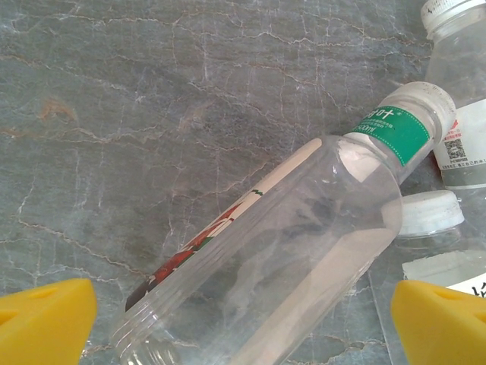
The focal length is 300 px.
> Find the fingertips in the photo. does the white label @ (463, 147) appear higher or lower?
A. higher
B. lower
A
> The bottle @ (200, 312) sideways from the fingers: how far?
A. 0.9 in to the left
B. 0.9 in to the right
A
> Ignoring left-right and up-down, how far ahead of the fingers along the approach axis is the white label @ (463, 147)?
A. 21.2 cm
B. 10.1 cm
B
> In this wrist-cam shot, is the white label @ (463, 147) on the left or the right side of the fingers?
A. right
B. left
A
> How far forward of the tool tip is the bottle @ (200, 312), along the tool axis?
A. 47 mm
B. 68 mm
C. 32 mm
A
